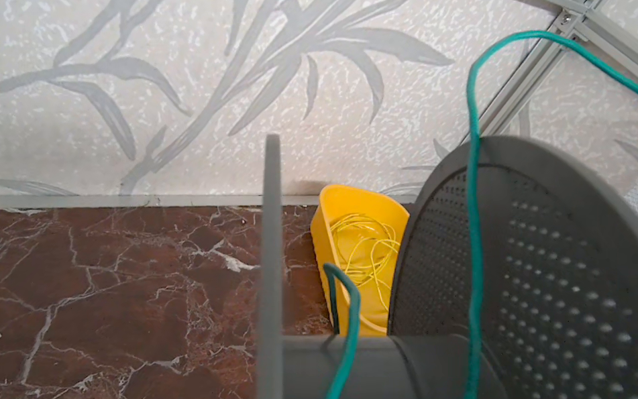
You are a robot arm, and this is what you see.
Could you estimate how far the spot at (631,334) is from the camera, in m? Around 0.08 meters
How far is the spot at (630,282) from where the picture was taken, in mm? Around 83 millimeters
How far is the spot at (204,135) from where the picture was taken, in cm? Around 62 centimeters
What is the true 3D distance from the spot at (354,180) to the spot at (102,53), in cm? Around 48 centimeters
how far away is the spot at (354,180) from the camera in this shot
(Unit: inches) Around 33 inches
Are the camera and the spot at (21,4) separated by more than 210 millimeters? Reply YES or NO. YES
